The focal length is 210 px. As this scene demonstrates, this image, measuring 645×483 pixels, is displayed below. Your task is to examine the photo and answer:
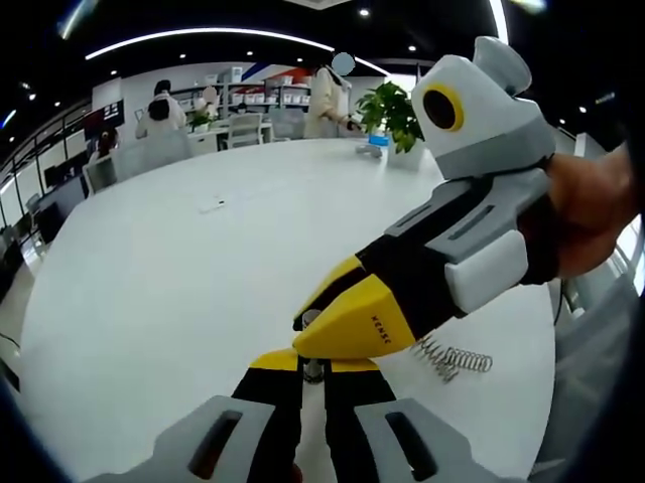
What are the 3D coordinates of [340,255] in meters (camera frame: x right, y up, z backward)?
(0.028, -0.006, -0.258)

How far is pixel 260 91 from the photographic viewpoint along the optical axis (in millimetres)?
4277

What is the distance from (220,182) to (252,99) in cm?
546.3

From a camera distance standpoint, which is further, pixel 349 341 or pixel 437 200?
pixel 437 200

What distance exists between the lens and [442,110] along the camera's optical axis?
77mm

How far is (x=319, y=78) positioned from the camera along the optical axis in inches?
47.15

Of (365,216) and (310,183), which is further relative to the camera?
(310,183)

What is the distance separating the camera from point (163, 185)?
18.40 inches

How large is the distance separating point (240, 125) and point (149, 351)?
300.0 centimetres

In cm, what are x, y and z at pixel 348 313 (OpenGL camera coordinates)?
(1.1, -2.2, -7.0)

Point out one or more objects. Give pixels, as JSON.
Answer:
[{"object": "small metal pin", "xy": [313, 369]}]

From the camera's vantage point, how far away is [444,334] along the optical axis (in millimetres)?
166

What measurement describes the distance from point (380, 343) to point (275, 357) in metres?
0.048

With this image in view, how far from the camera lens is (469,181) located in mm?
97

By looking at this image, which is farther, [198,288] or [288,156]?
[288,156]

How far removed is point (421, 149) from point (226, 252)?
73.3 centimetres

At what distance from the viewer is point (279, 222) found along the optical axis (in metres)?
0.313

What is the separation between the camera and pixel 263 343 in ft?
0.517
